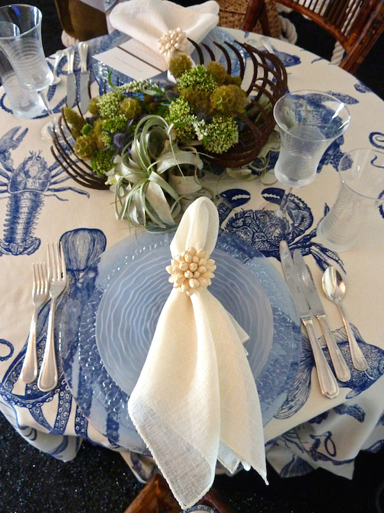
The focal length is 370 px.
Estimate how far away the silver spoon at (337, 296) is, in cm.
51.8
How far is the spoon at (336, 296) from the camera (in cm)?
51.8
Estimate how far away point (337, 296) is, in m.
0.51
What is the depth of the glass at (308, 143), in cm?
52.1
